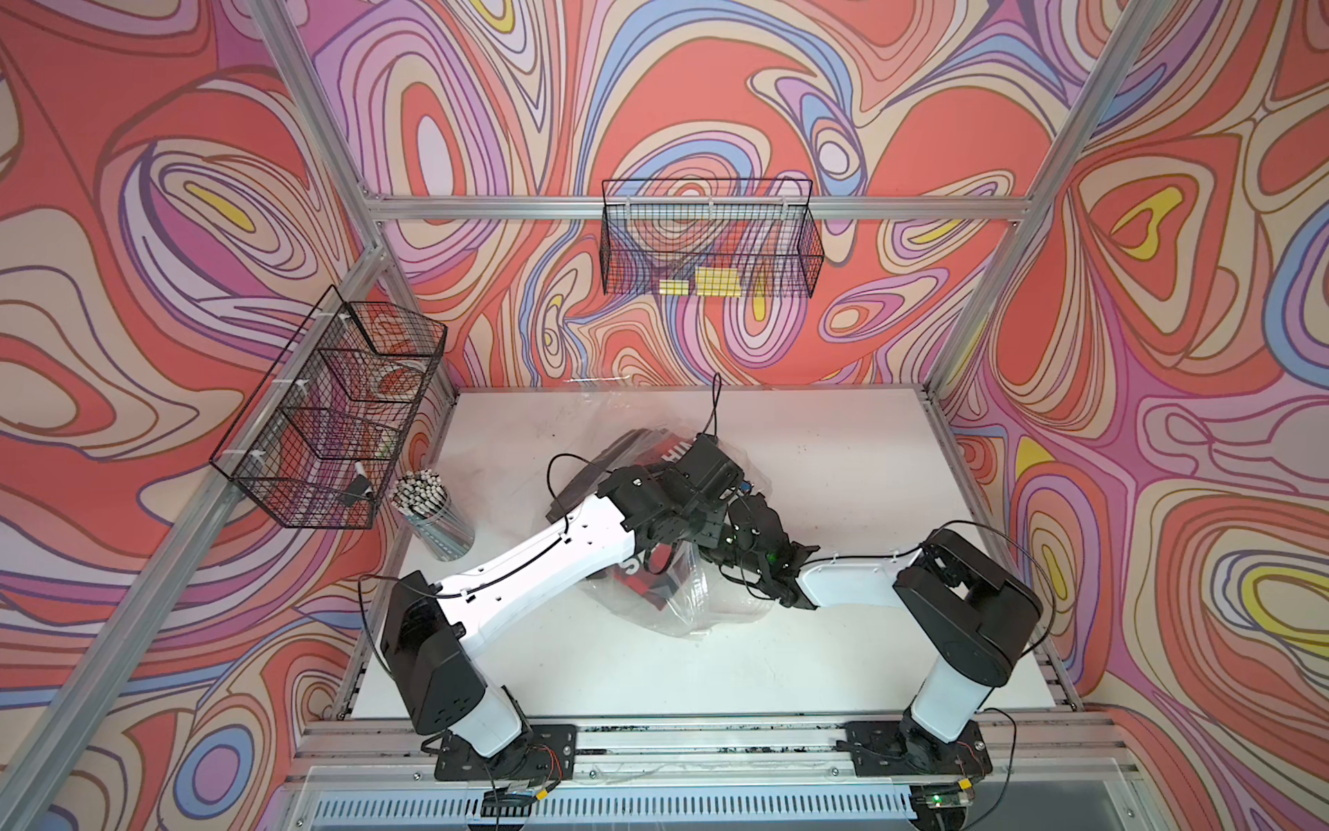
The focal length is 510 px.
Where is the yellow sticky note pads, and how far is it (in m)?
(707, 284), 0.847 m
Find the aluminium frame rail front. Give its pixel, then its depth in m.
(664, 775), 0.739 m
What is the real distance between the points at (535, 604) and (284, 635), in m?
0.537
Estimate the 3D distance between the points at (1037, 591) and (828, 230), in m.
0.776
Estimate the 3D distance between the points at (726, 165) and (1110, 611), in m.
0.942
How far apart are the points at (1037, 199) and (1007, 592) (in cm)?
76.7
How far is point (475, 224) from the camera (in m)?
0.957
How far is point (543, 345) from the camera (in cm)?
117.6
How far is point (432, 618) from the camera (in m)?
0.477
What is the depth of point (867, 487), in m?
1.056
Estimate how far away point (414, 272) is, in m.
1.023
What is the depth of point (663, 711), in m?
0.792
